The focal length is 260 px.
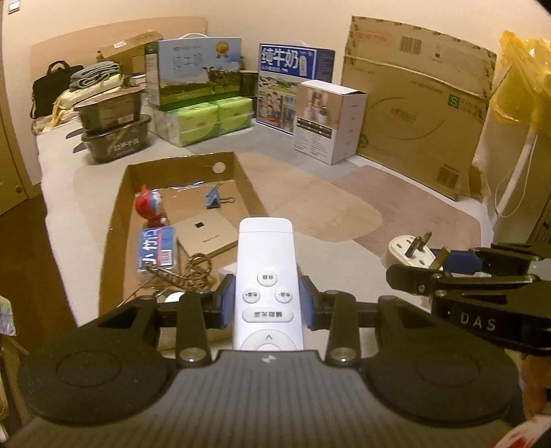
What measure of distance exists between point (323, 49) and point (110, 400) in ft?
2.468

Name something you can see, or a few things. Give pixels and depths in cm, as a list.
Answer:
- corkscrew [193, 272]: 30.5 cm
- shallow cardboard tray [116, 220]: 32.1 cm
- blue packet [157, 248]: 31.4 cm
- blue binder clip [215, 198]: 43.8 cm
- back stand milk cartons [198, 69]: 61.4 cm
- flat tan box [206, 234]: 37.6 cm

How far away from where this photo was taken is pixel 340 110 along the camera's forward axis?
1.740 feet

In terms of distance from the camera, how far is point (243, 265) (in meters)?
0.155

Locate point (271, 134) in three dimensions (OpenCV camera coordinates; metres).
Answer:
(0.008, -0.255, 0.754)

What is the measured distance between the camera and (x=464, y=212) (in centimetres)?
49.7

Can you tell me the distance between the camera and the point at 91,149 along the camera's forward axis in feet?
1.783

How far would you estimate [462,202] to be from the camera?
53.5cm

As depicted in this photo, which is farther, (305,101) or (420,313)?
(305,101)

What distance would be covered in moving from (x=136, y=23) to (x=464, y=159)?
1892 mm

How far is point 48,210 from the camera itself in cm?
41.1

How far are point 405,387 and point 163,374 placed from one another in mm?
57

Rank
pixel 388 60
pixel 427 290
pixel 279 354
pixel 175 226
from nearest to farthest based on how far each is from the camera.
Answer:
pixel 279 354
pixel 427 290
pixel 175 226
pixel 388 60

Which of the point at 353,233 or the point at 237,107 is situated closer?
the point at 353,233

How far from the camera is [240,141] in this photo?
27.39 inches

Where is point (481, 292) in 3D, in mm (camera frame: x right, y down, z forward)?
(111, 38, 95)

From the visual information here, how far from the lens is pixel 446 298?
10.7 centimetres

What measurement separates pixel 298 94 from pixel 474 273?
56.9cm
